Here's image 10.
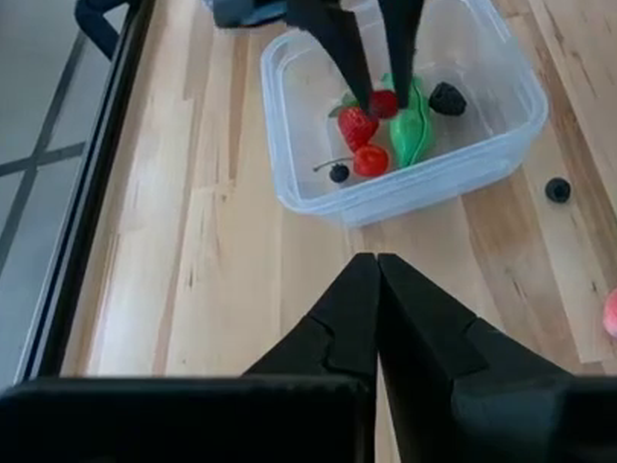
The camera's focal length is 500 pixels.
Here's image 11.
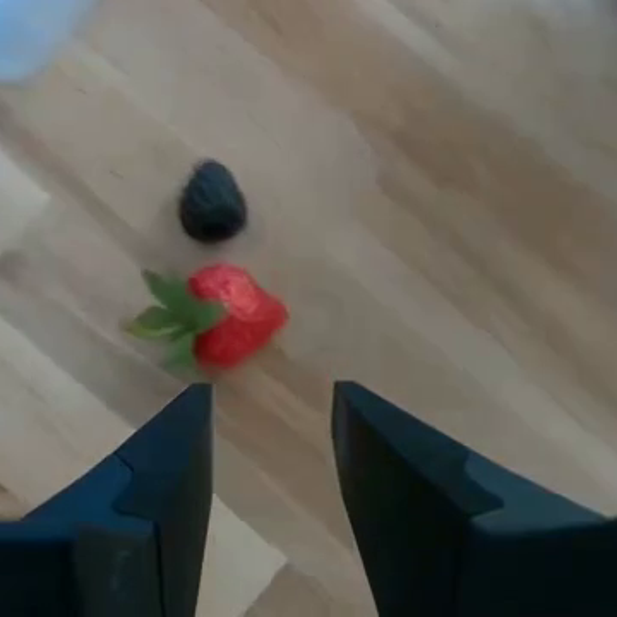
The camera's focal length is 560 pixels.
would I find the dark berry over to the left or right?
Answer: Left
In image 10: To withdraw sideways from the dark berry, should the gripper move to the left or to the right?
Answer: Left
